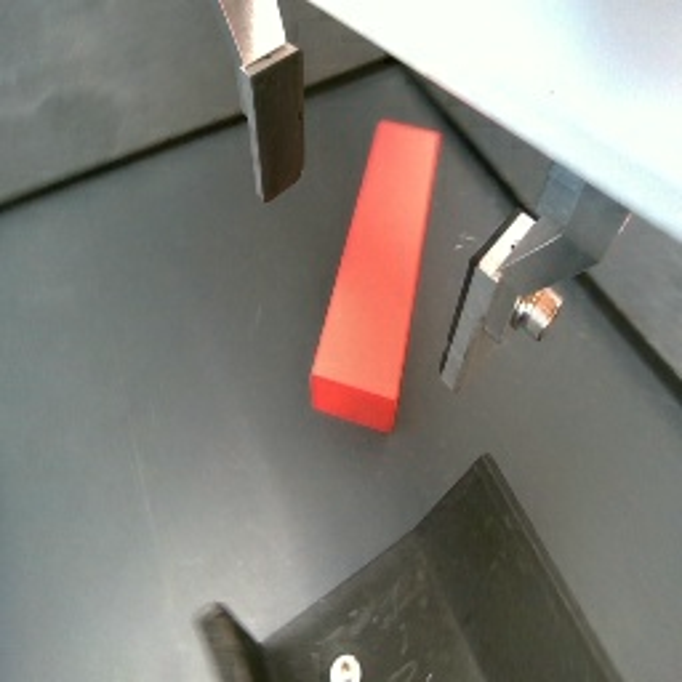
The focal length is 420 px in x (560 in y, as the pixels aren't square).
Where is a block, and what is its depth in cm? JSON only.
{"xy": [355, 374], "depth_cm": 18.8}
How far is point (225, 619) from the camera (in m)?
0.103
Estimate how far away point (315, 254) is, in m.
0.255
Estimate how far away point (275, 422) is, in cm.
20.7
